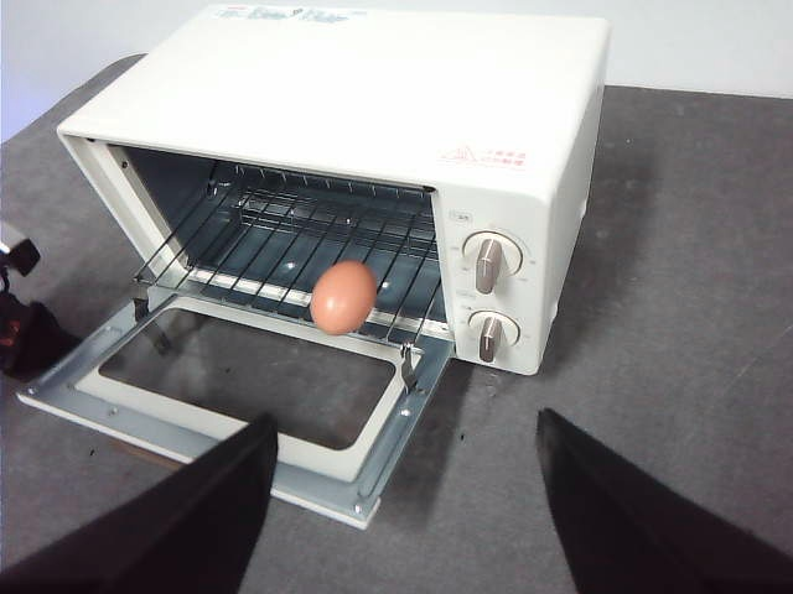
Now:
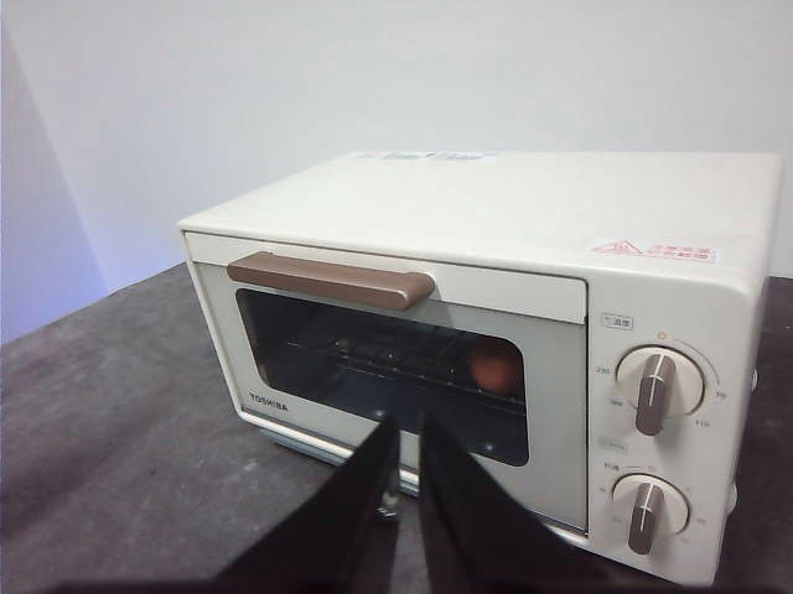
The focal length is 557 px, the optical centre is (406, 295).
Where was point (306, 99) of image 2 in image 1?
out of view
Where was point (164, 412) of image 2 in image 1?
[89, 285]
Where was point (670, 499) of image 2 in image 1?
[506, 325]
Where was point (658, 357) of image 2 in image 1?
[489, 241]
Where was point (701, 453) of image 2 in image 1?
[523, 297]
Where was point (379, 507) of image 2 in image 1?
on the gripper
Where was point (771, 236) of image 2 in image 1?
[577, 129]
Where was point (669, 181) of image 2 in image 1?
[512, 58]
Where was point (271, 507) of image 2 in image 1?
[213, 357]
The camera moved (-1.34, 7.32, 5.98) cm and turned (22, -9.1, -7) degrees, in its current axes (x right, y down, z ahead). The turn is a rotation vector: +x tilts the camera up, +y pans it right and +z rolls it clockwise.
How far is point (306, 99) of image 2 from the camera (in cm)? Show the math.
Match in image 1: out of view, so can't triangulate
Estimated depth: about 77.8 cm
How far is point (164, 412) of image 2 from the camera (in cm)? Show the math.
Match in image 1: (89, 285)
Lens distortion: small
Without the rotation = (89, 285) rotated by (-22, 9.1, 7) degrees = (175, 467)
Shift in y = 467 - 412 = 55 px
Pixels from centre = 467 - 295 = 172 px
Depth = (focal length * move down - pixels from centre * move ahead) / shift = (557 * 7.32 - 172 * 5.98) / 55 = (4077.24 - 1028.56) / 55 = 3048.68 / 55 = 55.4 cm
